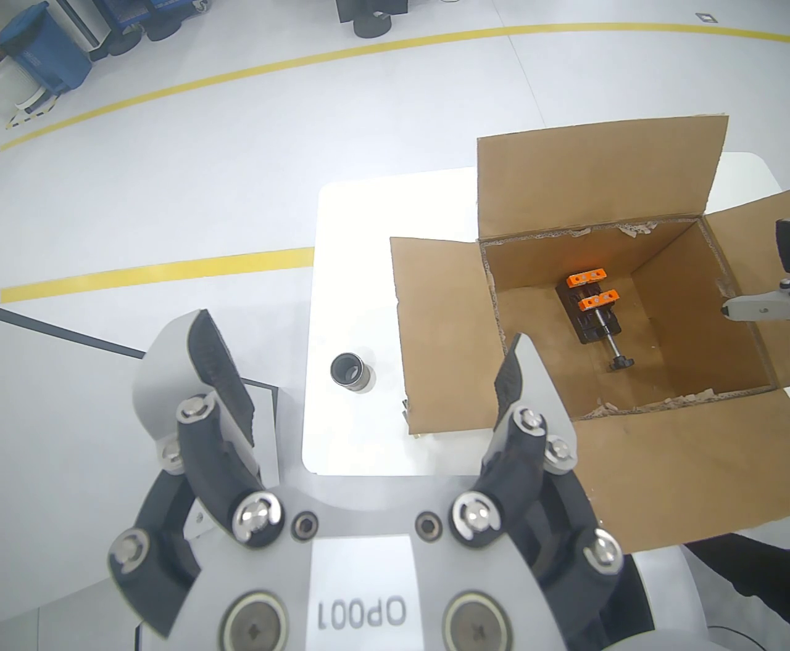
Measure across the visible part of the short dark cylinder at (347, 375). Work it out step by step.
Real span ~ 4.8 cm
Opposite edges: (339, 384), (362, 360)
Apparent span = sqrt((362 - 339)**2 + (384 - 360)**2) = 33 px
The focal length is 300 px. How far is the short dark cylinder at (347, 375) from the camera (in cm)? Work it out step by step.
Distance = focal length * real span / apparent span = 300 * 4.8 / 33 = 43.6 cm
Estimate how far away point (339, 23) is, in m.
1.935
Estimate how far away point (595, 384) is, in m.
0.452
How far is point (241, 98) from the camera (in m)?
1.773
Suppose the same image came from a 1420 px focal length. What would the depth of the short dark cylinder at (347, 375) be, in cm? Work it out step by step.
Distance = focal length * real span / apparent span = 1420 * 4.8 / 33 = 206.5 cm
